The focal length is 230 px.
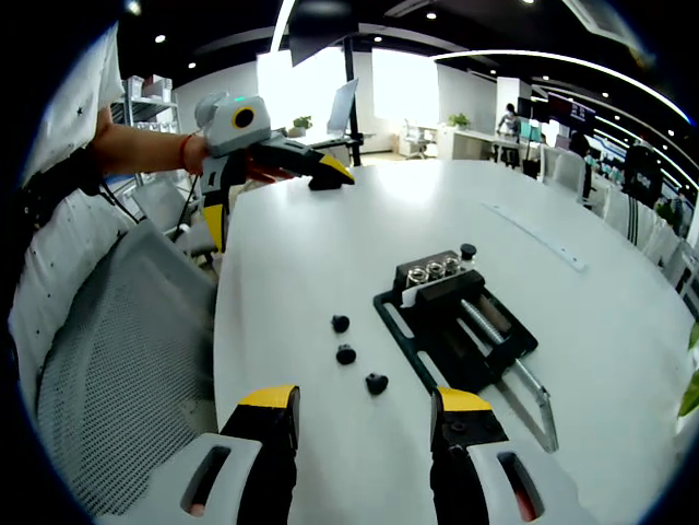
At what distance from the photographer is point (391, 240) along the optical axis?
372mm

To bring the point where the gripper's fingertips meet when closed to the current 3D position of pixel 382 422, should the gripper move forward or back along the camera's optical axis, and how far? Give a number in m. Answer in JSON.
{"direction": "forward", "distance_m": 0.039}

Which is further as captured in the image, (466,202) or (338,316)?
(466,202)

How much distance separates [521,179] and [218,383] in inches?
43.84

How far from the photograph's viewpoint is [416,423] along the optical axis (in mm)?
161

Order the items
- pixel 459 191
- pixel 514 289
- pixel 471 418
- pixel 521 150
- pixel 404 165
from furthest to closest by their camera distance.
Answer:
pixel 521 150, pixel 404 165, pixel 459 191, pixel 514 289, pixel 471 418

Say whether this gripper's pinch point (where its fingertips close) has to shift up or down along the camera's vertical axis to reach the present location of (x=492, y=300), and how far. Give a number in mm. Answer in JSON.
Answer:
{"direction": "up", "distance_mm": 37}

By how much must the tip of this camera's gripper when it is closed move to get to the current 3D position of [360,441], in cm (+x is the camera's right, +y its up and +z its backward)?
(-0.3, -6.7, -2.7)

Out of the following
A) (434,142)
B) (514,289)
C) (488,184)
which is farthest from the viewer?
(434,142)

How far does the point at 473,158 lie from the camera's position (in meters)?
3.430

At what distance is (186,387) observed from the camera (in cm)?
17.2

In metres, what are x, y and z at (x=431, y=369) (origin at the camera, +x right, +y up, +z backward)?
(0.067, -0.083, -0.198)

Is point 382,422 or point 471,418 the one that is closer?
point 471,418

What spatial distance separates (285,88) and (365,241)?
430.8 centimetres

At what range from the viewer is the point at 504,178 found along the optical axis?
707 millimetres

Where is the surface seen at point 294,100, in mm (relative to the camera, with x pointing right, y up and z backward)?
(-1146, 3142, -3050)

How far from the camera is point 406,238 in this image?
0.375m

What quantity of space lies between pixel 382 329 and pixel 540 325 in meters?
0.200

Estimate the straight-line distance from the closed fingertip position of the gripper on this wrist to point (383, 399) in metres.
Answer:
0.071

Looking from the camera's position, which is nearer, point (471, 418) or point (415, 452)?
point (471, 418)

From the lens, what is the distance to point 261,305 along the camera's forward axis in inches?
10.71

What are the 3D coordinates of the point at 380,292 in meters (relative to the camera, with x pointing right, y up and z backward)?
(0.025, -0.016, -0.281)

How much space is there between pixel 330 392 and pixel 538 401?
0.603 feet

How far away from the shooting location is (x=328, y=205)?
50.0 centimetres

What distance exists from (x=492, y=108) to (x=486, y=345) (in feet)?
22.897

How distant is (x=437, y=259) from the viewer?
25.1 centimetres

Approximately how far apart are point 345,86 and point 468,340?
1025 millimetres
